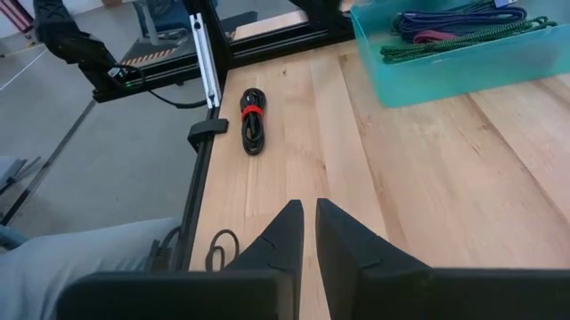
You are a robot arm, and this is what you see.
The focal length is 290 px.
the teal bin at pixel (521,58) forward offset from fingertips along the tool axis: 9 in
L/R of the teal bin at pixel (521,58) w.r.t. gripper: right
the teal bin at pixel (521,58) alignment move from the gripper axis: 10 in right; 2 in up
